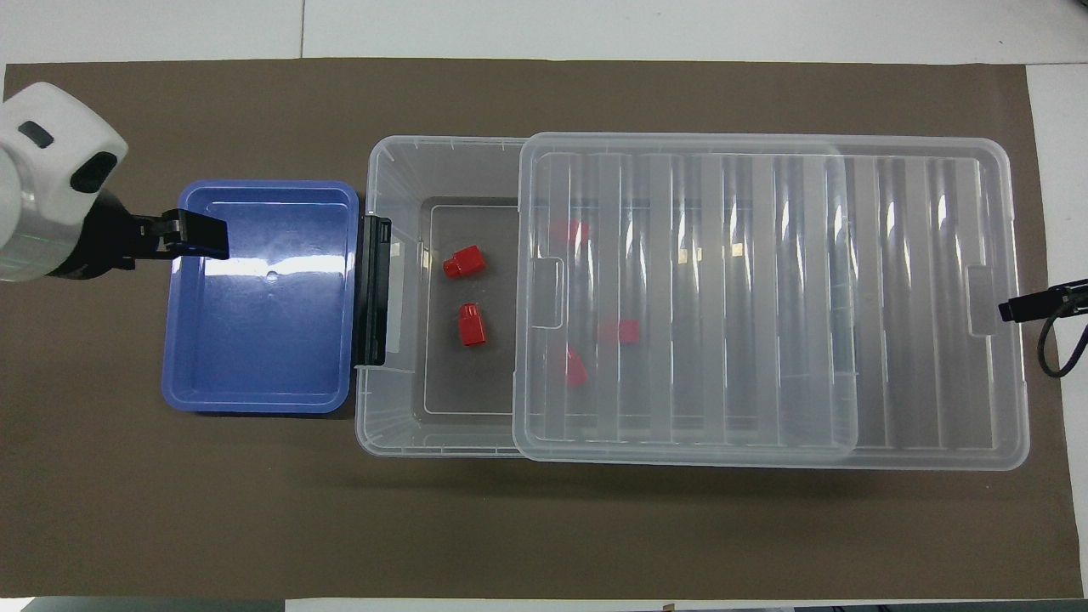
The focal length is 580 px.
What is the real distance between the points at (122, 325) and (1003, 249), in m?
1.17
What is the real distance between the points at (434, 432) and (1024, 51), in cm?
107.5
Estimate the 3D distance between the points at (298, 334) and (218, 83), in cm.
41.3
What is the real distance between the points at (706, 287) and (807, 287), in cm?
11.6
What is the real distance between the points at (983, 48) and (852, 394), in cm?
64.9
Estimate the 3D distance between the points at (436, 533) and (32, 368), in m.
0.64
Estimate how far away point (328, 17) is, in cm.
91.0
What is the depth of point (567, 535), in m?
0.82
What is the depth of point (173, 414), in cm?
83.3
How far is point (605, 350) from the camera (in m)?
0.68
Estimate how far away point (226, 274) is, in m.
0.85
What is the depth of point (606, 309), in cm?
68.2
